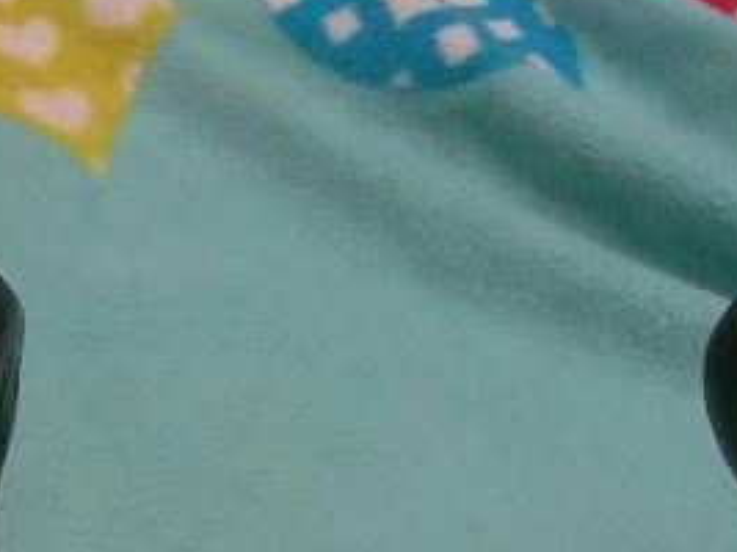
What is the depth value of point (567,396)? Use a full sentence. The camera depth at point (567,396) is 272 mm.
closest to cam between point (454,56) and point (324,390)? Use a full sentence. Between point (454,56) and point (324,390), the lens is nearest to point (324,390).
how far away is point (454,56) from point (368,445)
Use a full sentence. The straight-line distance between point (368,445) and point (454,56) is 128 mm.
If you stretched a string from point (567,396) straight to point (324,390), how long would it be? Use a full sentence. From point (567,396) to point (324,390) it is 58 mm.
Tell me by how much point (164,144) is farther from the camera than point (368,445). Use a full sentence. The camera's distance to point (164,144) is greater than its distance to point (368,445) by 55 mm.
At what distance from the camera does point (652,1) appear? Use a full sentence. From the lens, point (652,1) is about 368 mm away.
Camera-to-point (387,258) range? Use a full sentence. The camera depth at point (387,258) is 294 mm.
